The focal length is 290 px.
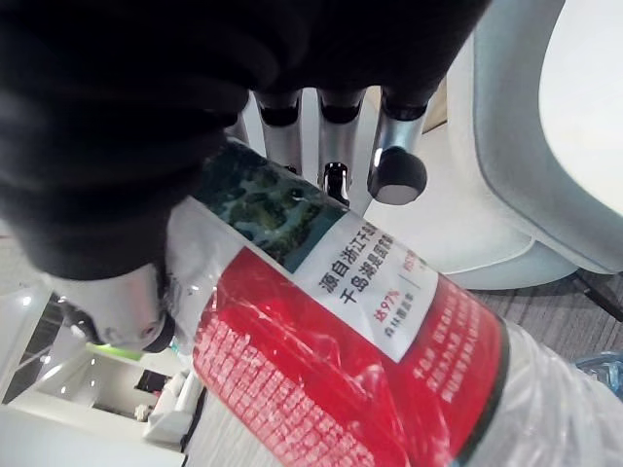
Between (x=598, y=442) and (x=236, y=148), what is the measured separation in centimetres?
12.1

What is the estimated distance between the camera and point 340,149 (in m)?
0.12

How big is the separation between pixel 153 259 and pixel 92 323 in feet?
0.07

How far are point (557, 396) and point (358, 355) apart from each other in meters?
0.05

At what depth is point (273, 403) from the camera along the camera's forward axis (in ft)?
0.24

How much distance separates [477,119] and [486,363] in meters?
0.44

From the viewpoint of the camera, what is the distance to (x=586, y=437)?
67mm

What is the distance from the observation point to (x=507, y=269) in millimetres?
538

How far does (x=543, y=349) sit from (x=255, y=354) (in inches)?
3.02

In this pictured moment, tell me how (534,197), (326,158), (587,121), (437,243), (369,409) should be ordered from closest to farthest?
1. (369,409)
2. (326,158)
3. (587,121)
4. (534,197)
5. (437,243)

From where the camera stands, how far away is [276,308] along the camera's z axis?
0.237 feet

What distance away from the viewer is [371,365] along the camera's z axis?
0.07 metres

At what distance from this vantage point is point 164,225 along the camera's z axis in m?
0.06

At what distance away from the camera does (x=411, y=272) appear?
81 mm

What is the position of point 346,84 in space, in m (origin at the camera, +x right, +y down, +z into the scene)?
(0.010, -0.038, 0.069)

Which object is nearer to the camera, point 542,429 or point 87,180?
point 87,180

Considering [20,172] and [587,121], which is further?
[587,121]

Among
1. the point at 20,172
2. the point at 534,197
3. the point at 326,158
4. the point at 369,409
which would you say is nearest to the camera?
the point at 20,172

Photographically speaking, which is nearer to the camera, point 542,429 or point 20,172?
point 20,172

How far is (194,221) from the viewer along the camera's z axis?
0.269 feet

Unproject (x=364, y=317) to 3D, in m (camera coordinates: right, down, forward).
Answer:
(0.015, 0.018, 0.072)

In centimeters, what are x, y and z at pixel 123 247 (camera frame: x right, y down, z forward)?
(-3.4, 0.1, 5.7)
